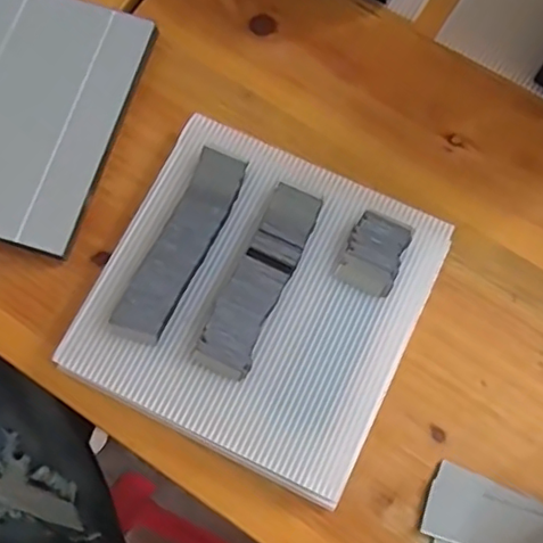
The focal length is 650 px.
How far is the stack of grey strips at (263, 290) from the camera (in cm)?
33.8
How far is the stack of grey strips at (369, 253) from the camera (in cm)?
34.4
